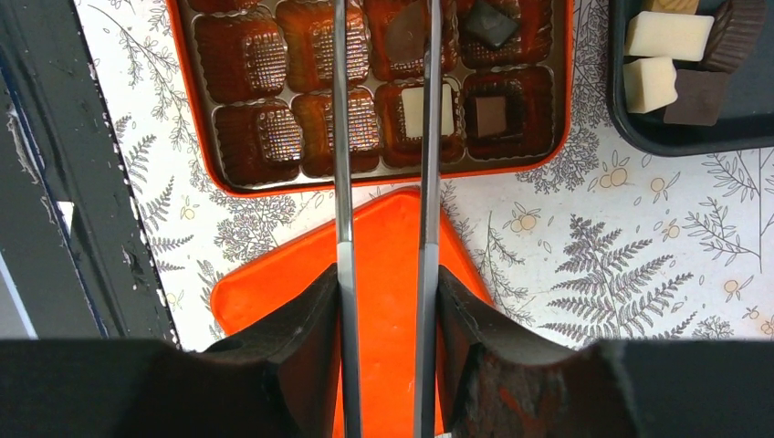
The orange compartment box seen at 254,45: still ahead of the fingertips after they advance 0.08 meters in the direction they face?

Yes.

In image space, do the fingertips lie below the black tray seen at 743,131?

Yes.

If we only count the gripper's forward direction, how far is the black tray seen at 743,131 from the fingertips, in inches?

About 3.6 inches.

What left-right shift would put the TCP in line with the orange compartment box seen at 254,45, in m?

0.073 meters to the left.

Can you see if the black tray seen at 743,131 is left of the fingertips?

No.

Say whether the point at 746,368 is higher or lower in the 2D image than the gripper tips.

Lower.

